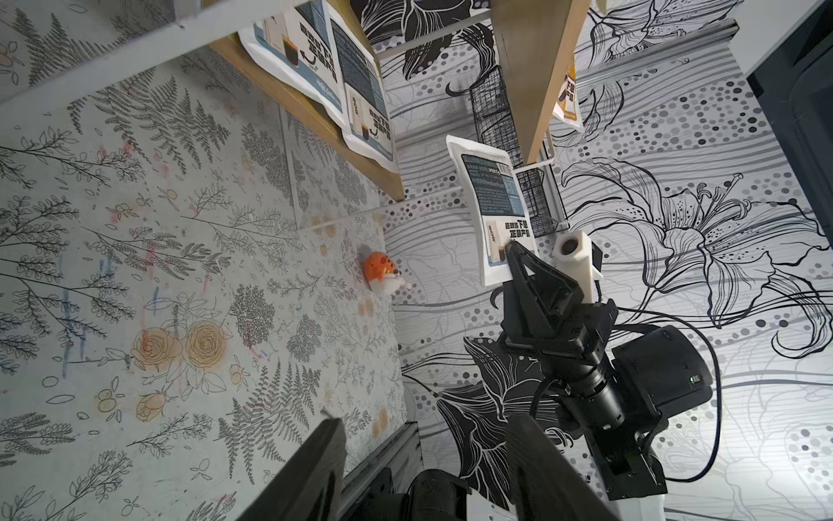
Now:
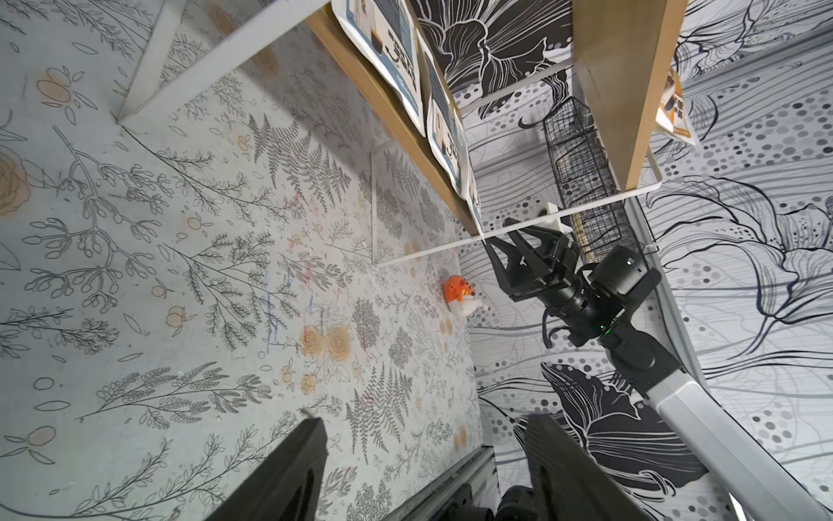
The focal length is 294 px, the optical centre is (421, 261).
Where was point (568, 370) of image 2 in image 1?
[488, 342]
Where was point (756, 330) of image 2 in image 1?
[640, 299]
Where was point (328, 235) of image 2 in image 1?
[188, 204]
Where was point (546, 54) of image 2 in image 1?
[473, 12]
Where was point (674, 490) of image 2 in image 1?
[572, 442]
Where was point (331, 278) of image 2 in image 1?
[193, 261]
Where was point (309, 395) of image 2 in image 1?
[153, 421]
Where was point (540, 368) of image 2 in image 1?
[462, 342]
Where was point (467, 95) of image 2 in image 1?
[389, 48]
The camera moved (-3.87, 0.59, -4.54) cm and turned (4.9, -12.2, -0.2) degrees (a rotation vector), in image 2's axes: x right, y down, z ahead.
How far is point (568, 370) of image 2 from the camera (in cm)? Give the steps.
In image 1: (488, 342)
Lens distortion: small
Corrected for the turn = (488, 342) rotated by (-4.9, 12.2, 0.2) degrees = (561, 378)
Parallax in y = 378 - 370 = 8 px, too small to triangulate
Depth by eye: about 72.3 cm
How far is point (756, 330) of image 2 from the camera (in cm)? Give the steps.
In image 1: (640, 299)
Lens distortion: small
Corrected for the turn = (640, 299) rotated by (-4.9, 12.2, 0.2) degrees = (763, 338)
Parallax in y = 338 - 330 = 8 px, too small to triangulate
Depth by eye: about 60.0 cm
